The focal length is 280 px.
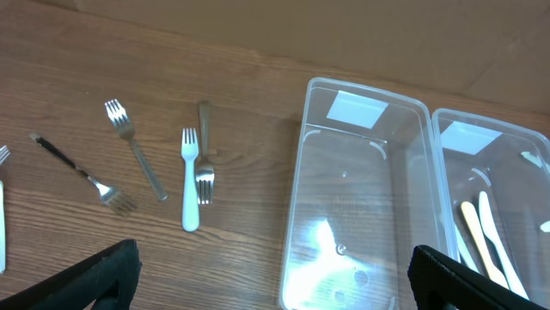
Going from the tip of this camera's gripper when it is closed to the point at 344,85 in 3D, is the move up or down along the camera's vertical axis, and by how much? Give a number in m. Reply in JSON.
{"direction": "up", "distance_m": 0.138}

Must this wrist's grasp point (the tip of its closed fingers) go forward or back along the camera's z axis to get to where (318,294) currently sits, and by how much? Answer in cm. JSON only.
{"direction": "forward", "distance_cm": 25.8}

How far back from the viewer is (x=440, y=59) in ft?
1.752

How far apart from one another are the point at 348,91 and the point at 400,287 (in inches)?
11.17

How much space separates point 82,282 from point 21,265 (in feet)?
1.202

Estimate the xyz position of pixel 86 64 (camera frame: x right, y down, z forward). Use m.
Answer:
(-0.335, -0.162, 0.488)

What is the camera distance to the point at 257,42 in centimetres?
56.0

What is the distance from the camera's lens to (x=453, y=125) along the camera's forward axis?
0.437 metres

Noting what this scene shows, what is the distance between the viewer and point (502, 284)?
390 mm

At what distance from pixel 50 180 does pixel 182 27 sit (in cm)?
36.1

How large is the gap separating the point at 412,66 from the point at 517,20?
0.167 meters

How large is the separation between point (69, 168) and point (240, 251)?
266mm

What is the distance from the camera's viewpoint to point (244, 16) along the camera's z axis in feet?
1.693

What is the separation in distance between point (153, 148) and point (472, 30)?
56.9 cm

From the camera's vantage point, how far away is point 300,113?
504 mm

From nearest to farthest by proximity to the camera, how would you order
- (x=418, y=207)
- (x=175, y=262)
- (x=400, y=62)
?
(x=175, y=262)
(x=418, y=207)
(x=400, y=62)

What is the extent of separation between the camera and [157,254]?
13.71 inches

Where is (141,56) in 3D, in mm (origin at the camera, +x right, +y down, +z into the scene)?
(-251, -185, 518)

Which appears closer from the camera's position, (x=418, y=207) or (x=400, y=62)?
(x=418, y=207)

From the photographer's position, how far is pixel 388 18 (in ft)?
1.578

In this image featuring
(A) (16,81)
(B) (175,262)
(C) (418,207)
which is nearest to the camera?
(B) (175,262)

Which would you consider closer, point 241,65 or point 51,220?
point 51,220

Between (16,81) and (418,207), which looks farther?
(16,81)

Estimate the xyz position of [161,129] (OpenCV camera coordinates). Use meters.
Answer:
(-0.183, -0.042, 0.442)

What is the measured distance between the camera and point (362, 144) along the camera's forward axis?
0.488 meters

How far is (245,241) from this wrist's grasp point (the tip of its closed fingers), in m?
0.292

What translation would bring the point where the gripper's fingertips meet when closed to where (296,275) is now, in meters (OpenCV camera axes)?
(0.028, 0.121, 0.265)
